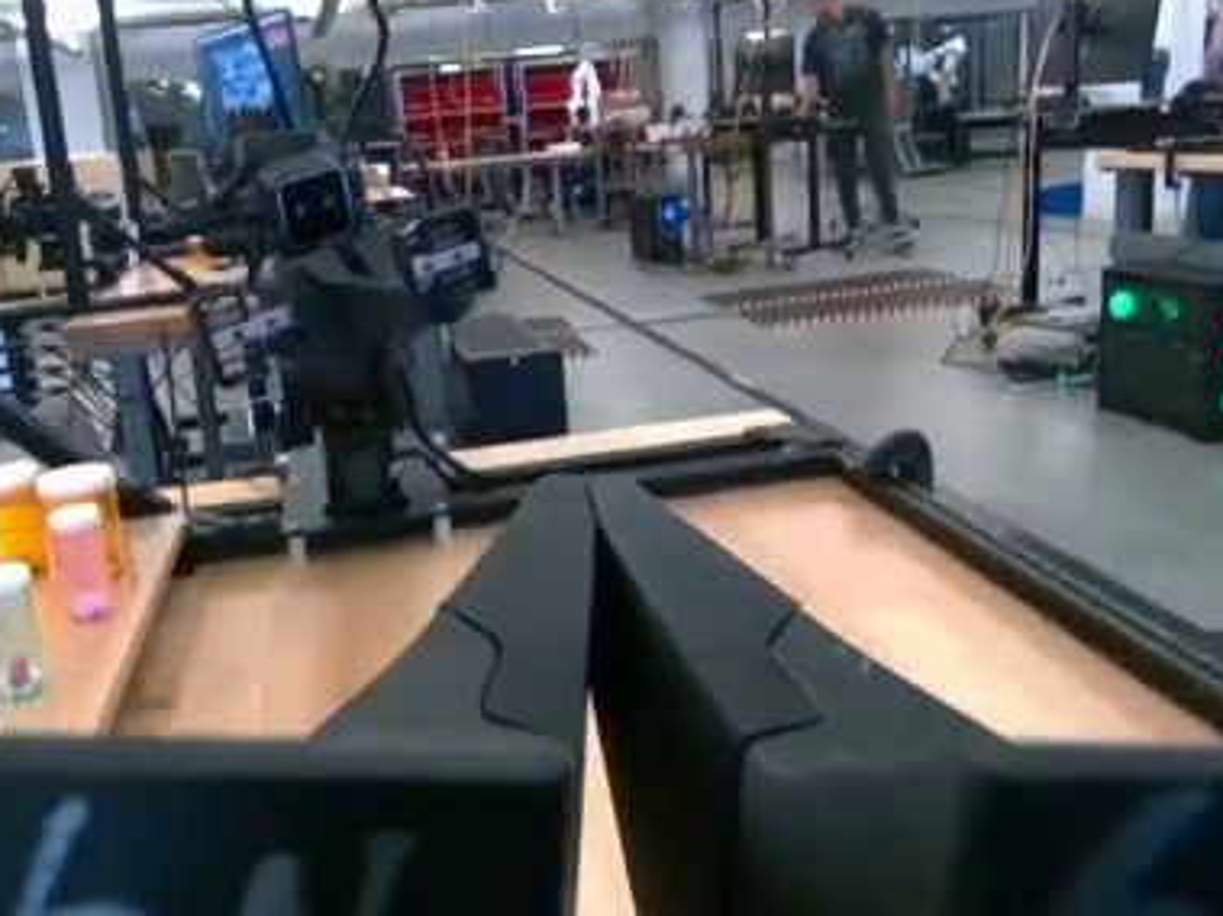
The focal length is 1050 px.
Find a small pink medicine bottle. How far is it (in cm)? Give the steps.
Pixel: (75, 524)
Edges: (74, 504), (91, 622)
Size in the image = sqrt((91 - 74)**2 + (622 - 504)**2) = 119 px
Actual size ~ 6.9 cm
Distance = focal length * actual size / size in the image = 1050 * 6.9 / 119 = 60.9 cm
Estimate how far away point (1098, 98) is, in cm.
440.7
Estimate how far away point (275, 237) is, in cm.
64.1
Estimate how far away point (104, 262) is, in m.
2.527
